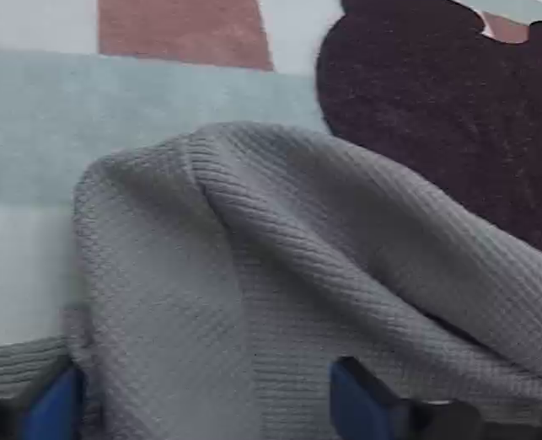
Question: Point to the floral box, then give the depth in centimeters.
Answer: No floral box in view

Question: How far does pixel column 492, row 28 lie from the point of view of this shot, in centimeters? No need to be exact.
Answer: 31 centimeters

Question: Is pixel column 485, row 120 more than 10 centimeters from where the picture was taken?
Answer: Yes

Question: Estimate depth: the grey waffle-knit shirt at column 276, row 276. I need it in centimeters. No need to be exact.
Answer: 17 centimeters

